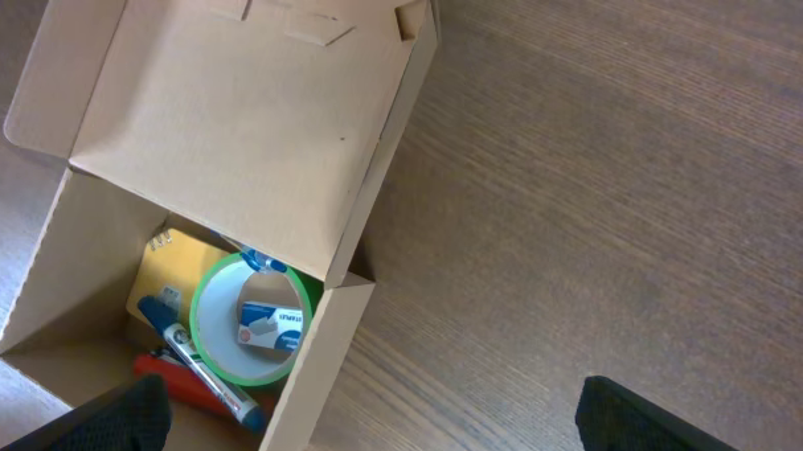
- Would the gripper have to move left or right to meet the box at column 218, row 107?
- left
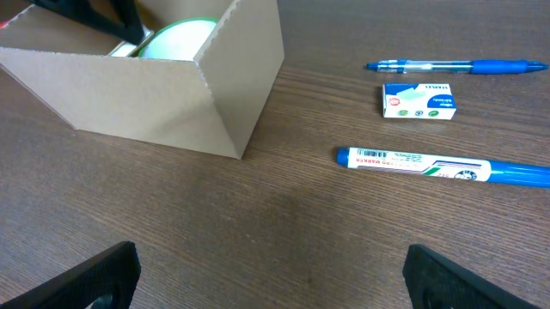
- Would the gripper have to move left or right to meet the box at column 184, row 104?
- left
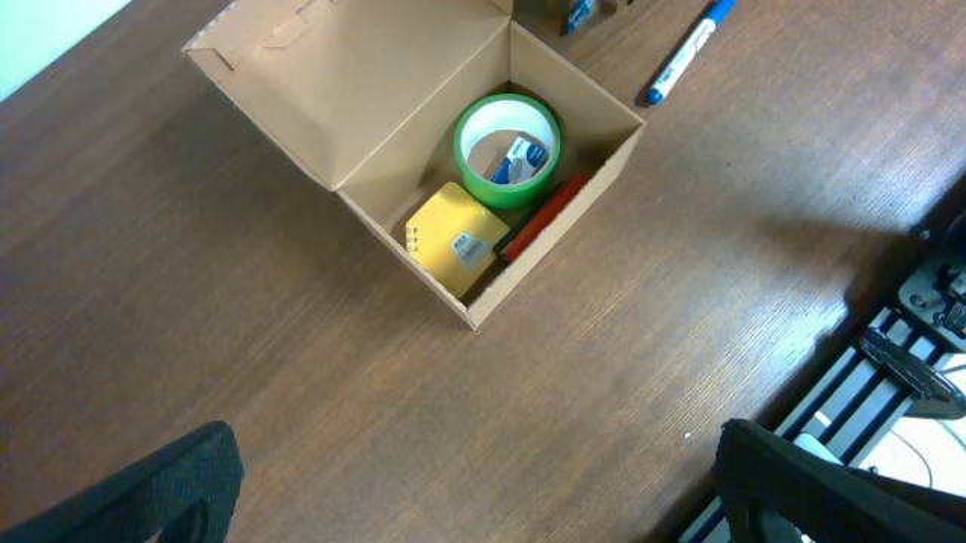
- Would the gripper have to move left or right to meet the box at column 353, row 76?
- left
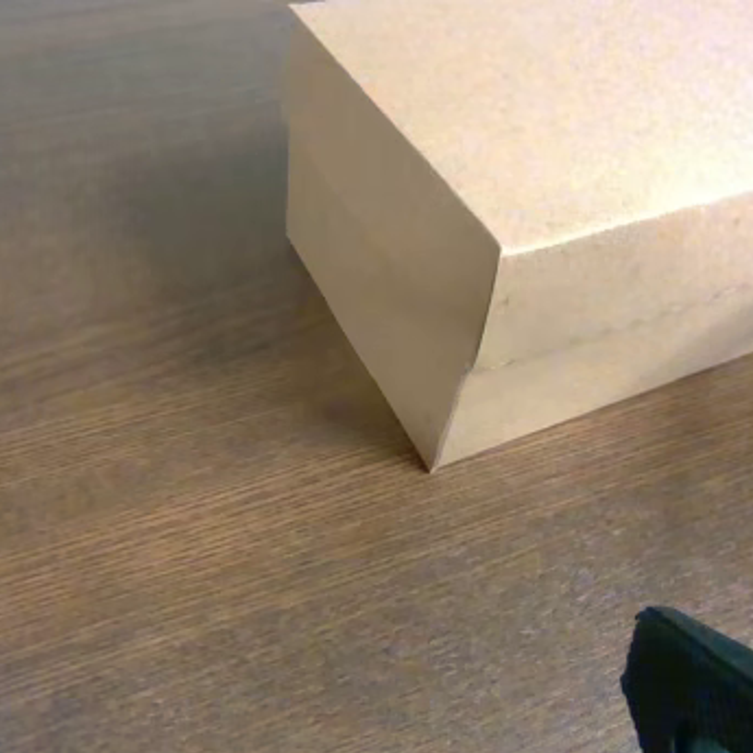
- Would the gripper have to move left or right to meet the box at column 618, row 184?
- right
